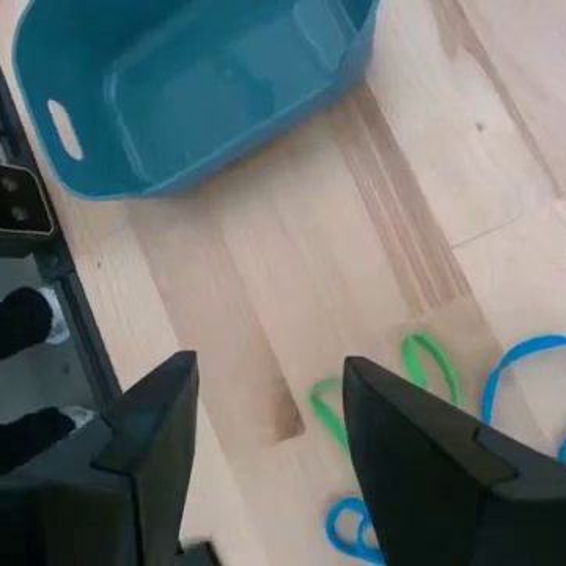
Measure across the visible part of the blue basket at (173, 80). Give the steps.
Real size ≈ 14.2 cm
Edges: (25, 99), (335, 99)
Apparent size = 335 - 25 = 310 px
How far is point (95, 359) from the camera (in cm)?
29.2
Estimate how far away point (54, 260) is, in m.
0.30
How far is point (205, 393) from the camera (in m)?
0.27
